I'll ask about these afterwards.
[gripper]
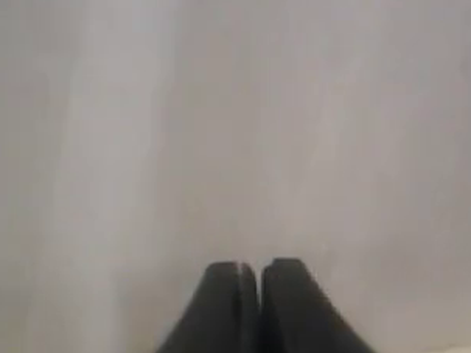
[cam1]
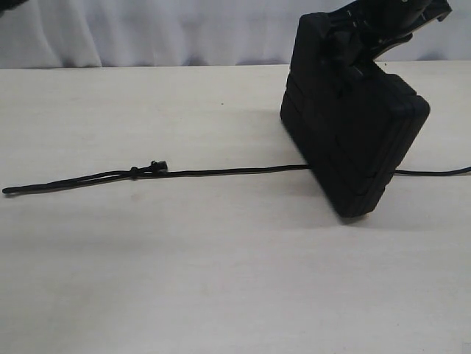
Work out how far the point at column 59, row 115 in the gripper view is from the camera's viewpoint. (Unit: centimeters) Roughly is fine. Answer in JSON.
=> {"answer_cm": 48}
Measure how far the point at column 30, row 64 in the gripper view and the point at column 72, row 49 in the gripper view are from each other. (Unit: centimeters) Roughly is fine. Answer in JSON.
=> {"answer_cm": 3}
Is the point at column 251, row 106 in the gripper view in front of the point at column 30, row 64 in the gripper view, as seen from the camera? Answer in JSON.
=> {"answer": false}
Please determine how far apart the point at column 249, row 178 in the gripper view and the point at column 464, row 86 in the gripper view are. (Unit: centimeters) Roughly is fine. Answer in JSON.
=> {"answer_cm": 20}
